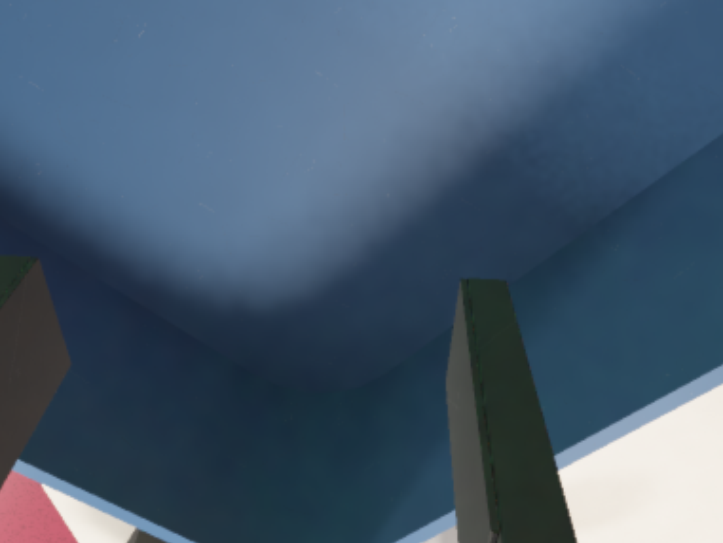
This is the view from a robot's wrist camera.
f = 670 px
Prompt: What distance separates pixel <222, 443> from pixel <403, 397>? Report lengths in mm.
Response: About 57 millimetres apart.

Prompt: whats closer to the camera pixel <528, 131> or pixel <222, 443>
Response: I'd say pixel <528, 131>.

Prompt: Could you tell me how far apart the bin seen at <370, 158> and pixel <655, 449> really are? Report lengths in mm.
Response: Straight line: 162 millimetres.

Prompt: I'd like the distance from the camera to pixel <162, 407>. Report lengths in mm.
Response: I'd estimate 197 millimetres.

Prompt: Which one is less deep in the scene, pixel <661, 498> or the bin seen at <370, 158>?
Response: The bin seen at <370, 158> is closer to the camera.

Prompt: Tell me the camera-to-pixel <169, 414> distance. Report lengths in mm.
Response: It's roughly 198 millimetres from the lens.

